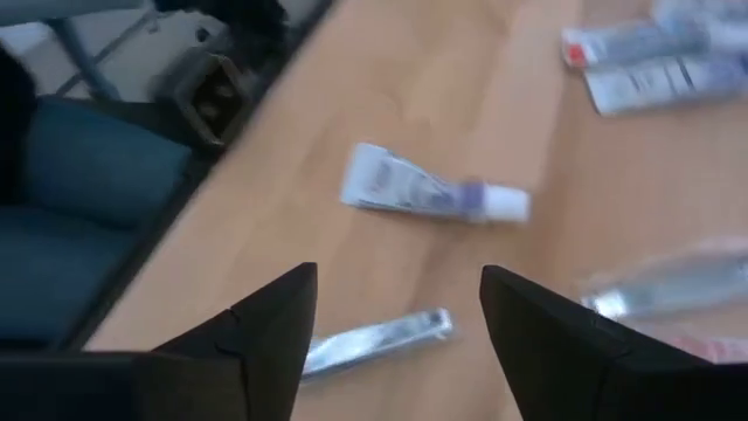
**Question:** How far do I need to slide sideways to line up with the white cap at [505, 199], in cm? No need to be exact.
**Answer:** 5 centimetres to the right, roughly.

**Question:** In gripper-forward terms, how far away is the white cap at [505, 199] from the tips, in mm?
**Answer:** It's 79 millimetres.

